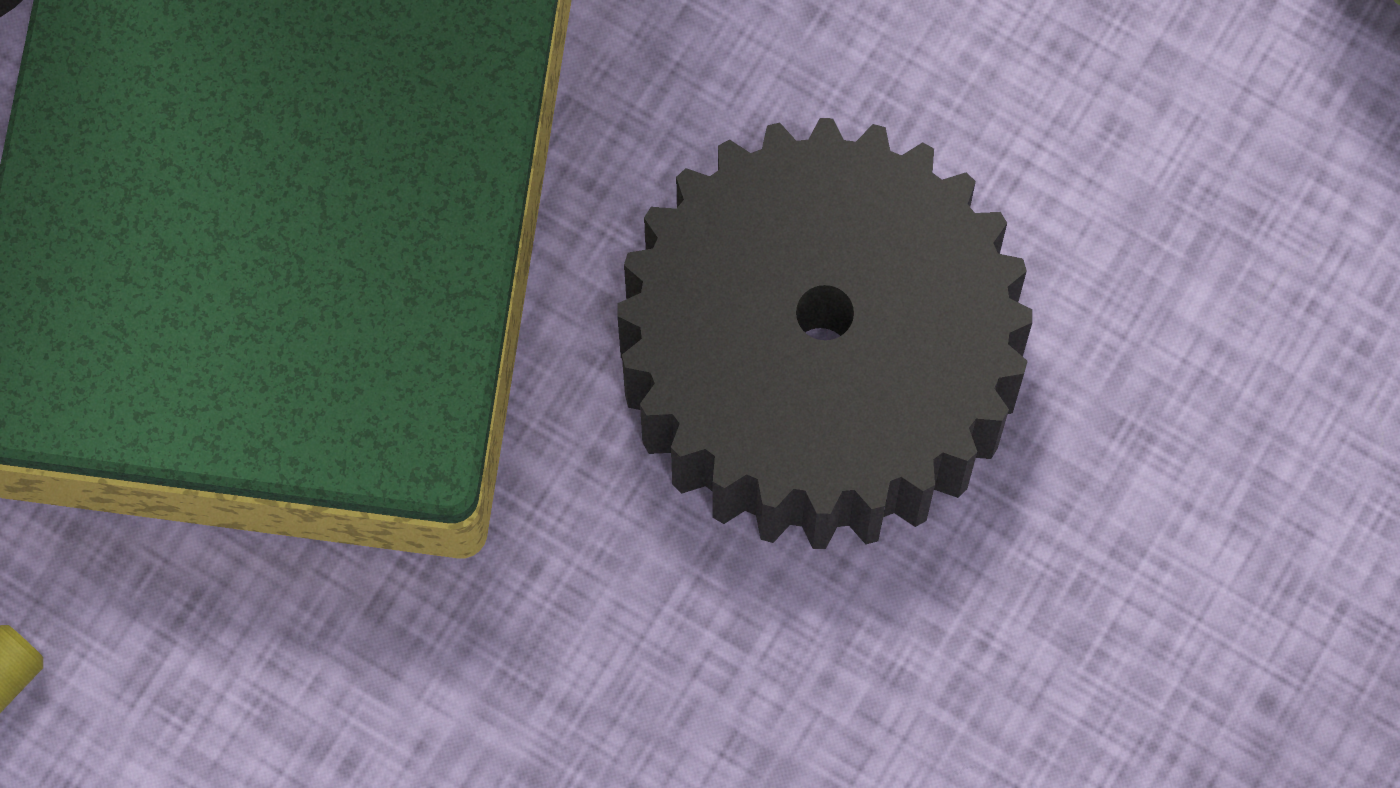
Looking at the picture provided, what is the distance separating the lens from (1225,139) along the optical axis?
494mm

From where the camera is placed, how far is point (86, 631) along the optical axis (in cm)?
47.5

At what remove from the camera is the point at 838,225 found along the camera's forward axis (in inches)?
18.54

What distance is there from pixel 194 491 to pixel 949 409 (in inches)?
3.83

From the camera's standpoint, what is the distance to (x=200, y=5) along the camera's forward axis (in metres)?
0.472

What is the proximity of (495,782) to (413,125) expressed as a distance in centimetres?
8.6

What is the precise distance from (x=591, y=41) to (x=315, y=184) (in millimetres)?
52

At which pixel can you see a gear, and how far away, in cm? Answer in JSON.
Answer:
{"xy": [850, 277], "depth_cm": 46.9}

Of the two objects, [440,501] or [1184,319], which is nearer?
[440,501]

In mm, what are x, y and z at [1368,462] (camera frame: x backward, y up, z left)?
(-481, -9, -89)

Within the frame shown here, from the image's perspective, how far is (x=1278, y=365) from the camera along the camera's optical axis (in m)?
0.485

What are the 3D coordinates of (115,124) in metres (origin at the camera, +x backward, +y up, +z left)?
(-0.468, 0.035, 0.076)

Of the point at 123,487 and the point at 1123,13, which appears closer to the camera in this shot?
the point at 123,487

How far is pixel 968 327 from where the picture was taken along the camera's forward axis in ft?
1.532

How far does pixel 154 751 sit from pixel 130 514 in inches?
1.24

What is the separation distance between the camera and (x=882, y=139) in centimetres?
47.4

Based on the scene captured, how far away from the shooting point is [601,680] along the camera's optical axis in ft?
1.551
